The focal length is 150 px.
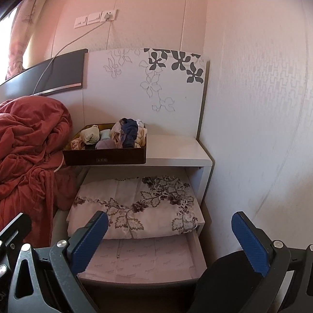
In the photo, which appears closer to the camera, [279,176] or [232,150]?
[279,176]

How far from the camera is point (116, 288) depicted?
261 millimetres

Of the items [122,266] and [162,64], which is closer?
[122,266]

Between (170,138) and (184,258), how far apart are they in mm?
498

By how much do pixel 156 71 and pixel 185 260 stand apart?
75.6 centimetres

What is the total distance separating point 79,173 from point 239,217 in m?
0.72

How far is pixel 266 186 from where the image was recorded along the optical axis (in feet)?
0.78

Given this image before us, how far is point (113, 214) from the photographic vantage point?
0.46 meters

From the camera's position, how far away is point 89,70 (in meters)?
0.53

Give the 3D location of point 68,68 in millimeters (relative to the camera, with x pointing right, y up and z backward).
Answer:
(-409, 405, -502)

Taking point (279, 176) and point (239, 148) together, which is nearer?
point (279, 176)

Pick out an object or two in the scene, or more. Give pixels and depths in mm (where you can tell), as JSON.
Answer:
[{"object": "crumpled red duvet", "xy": [19, 149]}, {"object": "pulled-out drawer", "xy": [144, 262], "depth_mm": 423}, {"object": "patterned wall", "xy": [279, 120], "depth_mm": 205}, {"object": "dark box", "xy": [104, 157], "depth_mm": 422}]

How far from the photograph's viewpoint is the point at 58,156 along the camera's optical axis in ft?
1.63

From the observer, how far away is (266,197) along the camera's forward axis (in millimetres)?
236

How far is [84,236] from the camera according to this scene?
0.07 m

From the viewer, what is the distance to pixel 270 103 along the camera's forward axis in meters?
0.23

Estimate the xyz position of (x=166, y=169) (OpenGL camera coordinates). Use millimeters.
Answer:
(49, -63, -723)

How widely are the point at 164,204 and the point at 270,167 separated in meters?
0.39
